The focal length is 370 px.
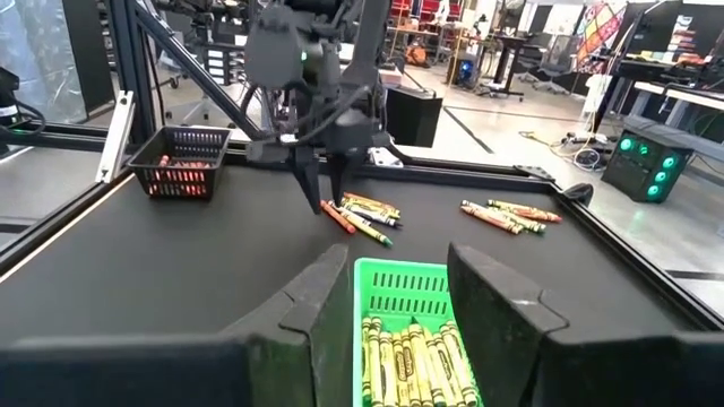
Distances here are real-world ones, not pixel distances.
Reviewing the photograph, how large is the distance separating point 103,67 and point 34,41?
27.15 inches

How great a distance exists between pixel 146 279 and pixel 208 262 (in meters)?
0.060

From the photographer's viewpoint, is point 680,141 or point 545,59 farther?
point 545,59

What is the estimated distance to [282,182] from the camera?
59.1 cm

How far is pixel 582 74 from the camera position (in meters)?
4.658

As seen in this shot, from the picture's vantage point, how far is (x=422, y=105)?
101.53 inches

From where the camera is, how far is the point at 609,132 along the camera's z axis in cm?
362.1

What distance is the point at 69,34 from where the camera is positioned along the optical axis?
8.656ft

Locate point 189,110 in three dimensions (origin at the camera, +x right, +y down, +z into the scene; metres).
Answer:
(-1.518, -0.812, 3.240)

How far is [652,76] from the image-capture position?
308.2cm

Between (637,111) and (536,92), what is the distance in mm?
2255

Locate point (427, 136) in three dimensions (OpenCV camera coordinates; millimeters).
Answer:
(490, -494, 2761)

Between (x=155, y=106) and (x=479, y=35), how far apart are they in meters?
4.856

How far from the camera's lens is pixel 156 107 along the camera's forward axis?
1.997ft

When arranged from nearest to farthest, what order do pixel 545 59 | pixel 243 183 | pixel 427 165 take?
pixel 243 183 < pixel 427 165 < pixel 545 59

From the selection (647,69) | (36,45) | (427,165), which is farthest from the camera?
(647,69)

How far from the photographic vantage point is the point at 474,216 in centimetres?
56.6

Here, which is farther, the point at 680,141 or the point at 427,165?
the point at 680,141

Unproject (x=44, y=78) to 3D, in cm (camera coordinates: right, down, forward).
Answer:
(-214.8, -83.8, 247.8)

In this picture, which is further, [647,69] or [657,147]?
[647,69]

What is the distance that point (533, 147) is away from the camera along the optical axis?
3487mm

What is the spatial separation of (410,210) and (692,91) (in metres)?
3.336

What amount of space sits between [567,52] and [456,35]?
1365 mm
